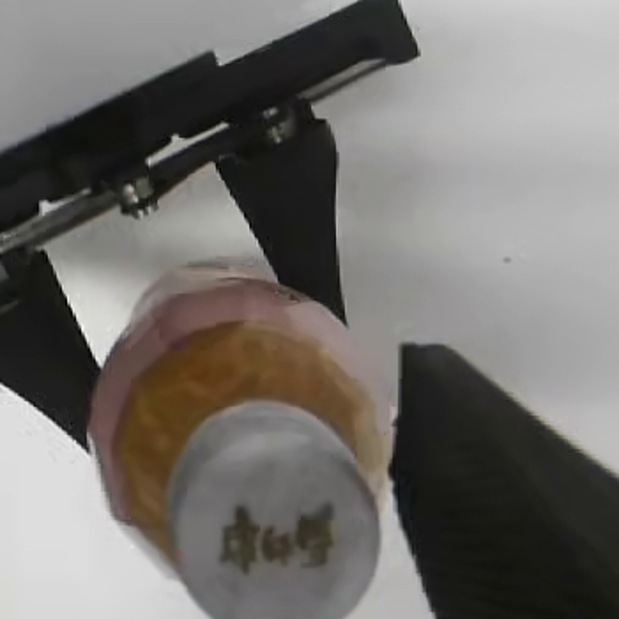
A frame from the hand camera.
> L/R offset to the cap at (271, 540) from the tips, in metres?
0.012 m right
